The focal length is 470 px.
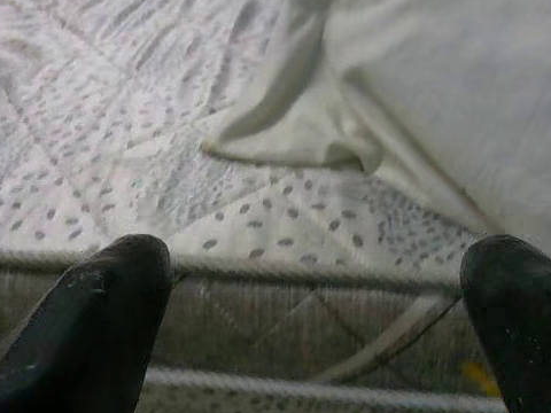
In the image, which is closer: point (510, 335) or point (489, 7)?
point (510, 335)

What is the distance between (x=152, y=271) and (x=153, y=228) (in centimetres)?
18.7

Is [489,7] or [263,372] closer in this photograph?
[489,7]

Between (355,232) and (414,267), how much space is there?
38 mm

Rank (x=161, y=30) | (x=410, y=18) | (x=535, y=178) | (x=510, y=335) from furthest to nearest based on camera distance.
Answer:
1. (x=161, y=30)
2. (x=410, y=18)
3. (x=535, y=178)
4. (x=510, y=335)

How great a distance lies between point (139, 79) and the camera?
0.420 meters

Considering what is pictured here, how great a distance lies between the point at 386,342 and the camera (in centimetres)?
23.5

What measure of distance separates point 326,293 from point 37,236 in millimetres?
174

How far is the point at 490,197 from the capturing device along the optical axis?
22.1 cm

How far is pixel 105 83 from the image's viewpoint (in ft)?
1.378

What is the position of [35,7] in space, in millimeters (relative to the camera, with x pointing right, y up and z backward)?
(-300, 248, -603)

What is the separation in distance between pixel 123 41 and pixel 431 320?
416mm

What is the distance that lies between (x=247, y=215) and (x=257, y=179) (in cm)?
3.3

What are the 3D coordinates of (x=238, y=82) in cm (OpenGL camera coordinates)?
(-3.2, 10.5, -40.2)

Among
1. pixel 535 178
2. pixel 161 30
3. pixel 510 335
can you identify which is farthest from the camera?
pixel 161 30

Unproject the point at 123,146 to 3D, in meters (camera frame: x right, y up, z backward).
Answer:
(-0.110, 0.043, -0.342)

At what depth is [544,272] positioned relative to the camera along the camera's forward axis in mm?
75

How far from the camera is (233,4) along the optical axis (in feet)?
1.794

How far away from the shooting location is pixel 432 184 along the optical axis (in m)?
0.250

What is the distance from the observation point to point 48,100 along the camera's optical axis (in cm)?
40.5

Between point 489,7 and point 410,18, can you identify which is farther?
point 410,18

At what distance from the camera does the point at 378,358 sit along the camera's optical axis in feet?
0.786

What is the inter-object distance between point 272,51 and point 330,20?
4.3cm
